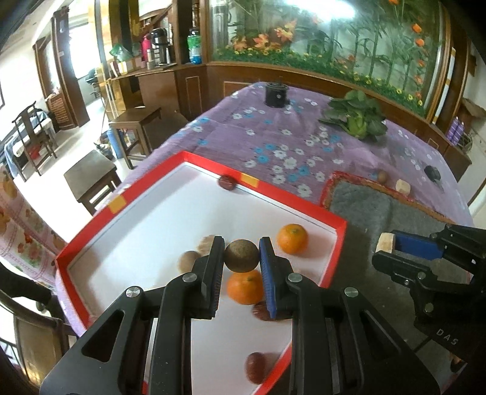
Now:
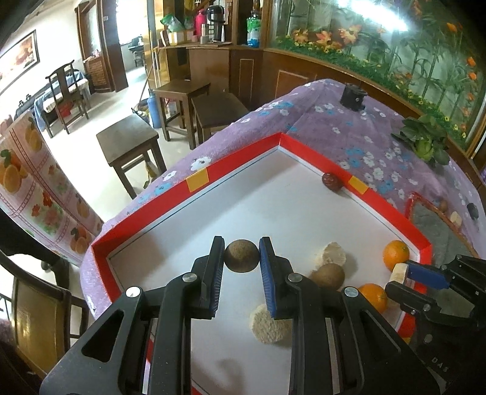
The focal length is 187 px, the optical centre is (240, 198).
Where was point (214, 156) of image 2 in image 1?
[134, 183]
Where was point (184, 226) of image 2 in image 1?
[111, 238]
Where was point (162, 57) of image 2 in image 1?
[116, 88]
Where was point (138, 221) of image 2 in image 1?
[82, 239]
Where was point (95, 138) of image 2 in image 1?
[63, 177]
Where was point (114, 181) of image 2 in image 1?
[88, 216]
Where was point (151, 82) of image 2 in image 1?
[109, 113]
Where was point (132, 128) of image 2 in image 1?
[93, 163]
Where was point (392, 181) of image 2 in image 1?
[308, 167]
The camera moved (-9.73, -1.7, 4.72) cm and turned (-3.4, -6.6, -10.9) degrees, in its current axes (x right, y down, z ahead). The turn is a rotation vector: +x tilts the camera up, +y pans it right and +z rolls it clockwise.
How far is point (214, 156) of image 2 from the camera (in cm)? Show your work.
In image 1: (134, 183)
Lens distortion: too large to triangulate
Depth by eye ~ 23.4 cm
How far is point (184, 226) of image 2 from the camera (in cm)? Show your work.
In image 1: (111, 238)
Lens distortion: too large to triangulate
Depth by eye ~ 17.3 cm
